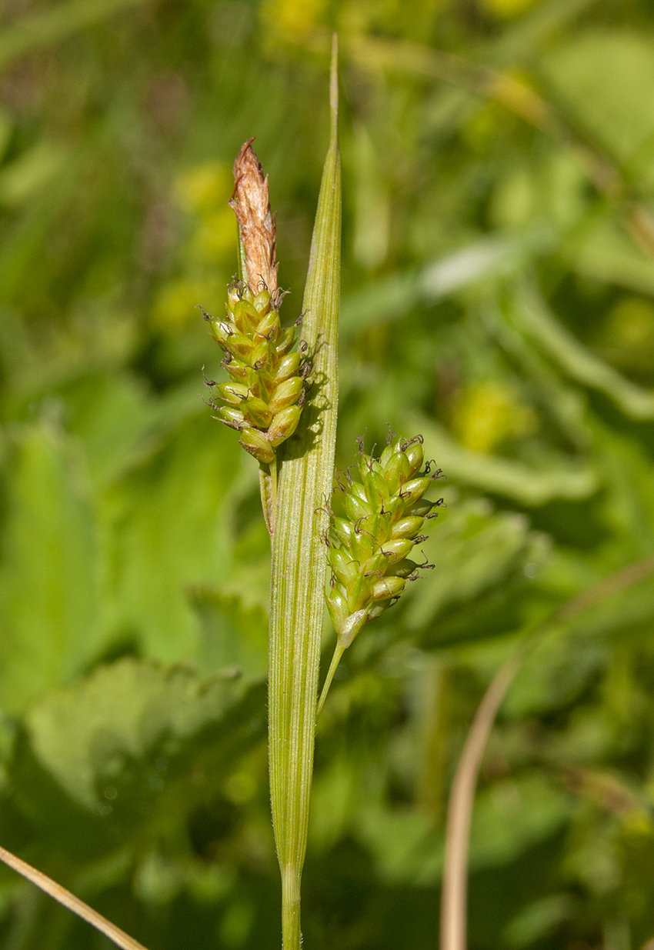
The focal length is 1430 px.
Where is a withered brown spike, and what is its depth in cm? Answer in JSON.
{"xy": [255, 221], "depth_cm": 9.8}
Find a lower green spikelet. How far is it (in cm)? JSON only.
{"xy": [375, 538], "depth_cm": 10.0}
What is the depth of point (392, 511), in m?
0.100
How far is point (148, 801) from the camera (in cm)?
14.4
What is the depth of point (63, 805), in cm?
14.3
